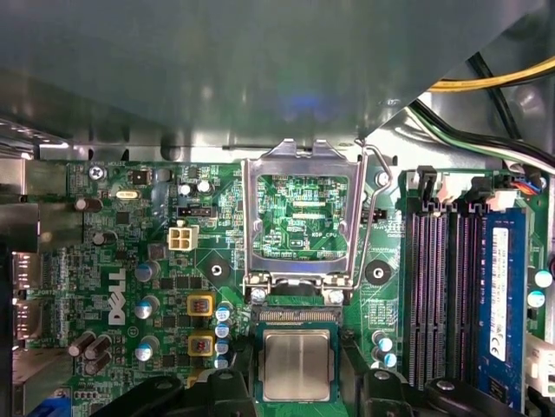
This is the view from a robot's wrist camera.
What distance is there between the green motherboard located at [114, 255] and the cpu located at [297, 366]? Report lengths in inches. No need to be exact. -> 4
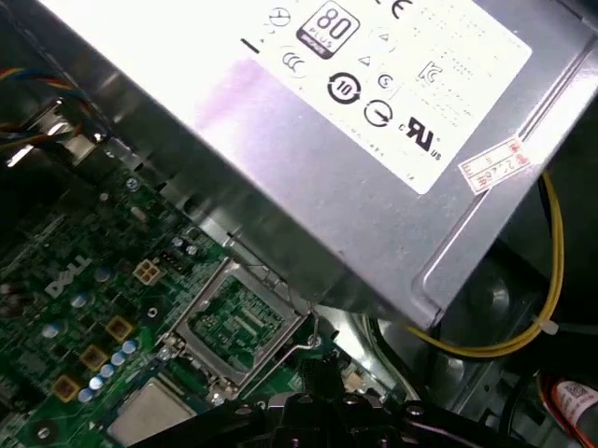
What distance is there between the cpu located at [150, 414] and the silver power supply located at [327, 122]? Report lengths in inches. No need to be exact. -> 7
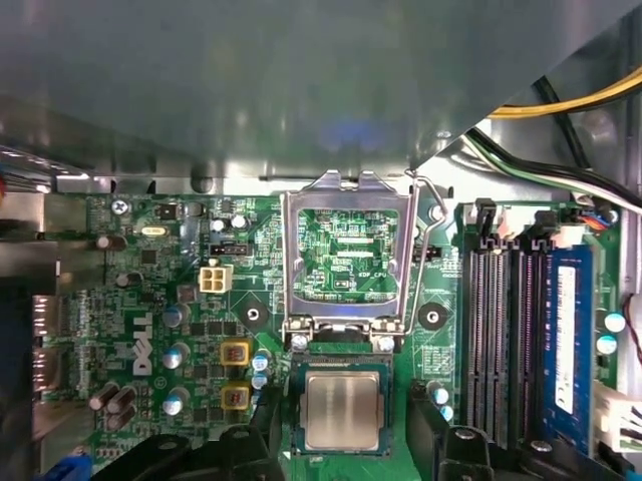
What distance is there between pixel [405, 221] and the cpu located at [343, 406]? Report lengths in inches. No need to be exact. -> 3
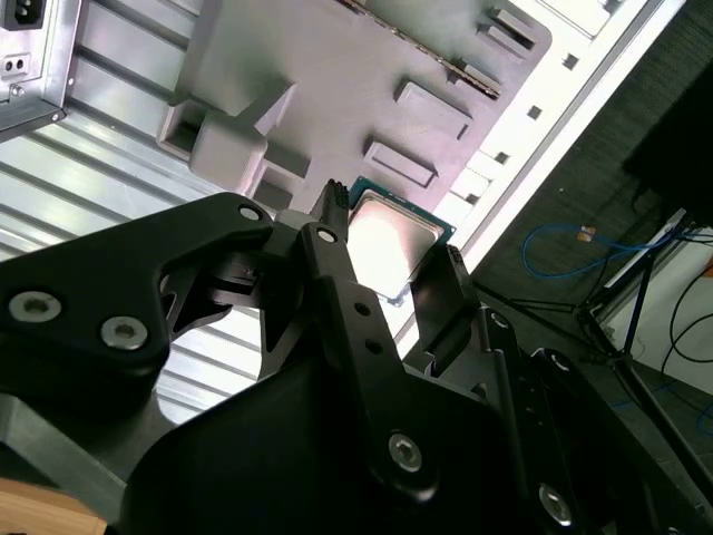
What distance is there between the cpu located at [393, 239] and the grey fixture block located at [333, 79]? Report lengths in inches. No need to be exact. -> 8
